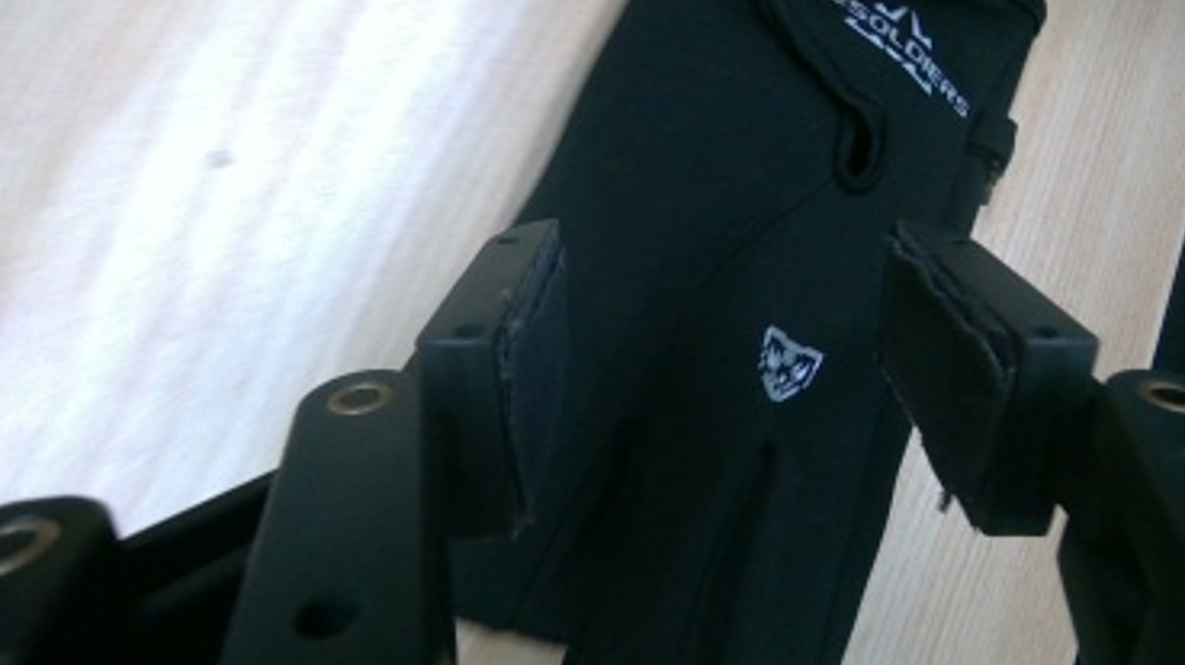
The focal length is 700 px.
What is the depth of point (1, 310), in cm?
14.4
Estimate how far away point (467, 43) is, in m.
0.173
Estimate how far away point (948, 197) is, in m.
0.162
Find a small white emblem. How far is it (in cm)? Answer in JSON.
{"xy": [791, 361], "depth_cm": 14.7}
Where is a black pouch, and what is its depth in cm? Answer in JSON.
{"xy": [791, 120], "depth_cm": 15.2}
